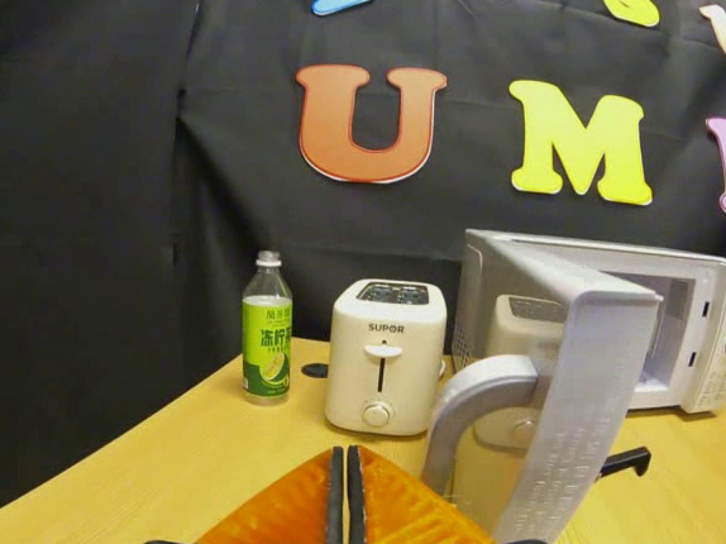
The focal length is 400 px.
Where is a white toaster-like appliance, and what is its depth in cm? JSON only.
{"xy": [387, 338], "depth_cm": 39.1}
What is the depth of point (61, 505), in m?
0.206
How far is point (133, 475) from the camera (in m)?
0.279
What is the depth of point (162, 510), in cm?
24.2
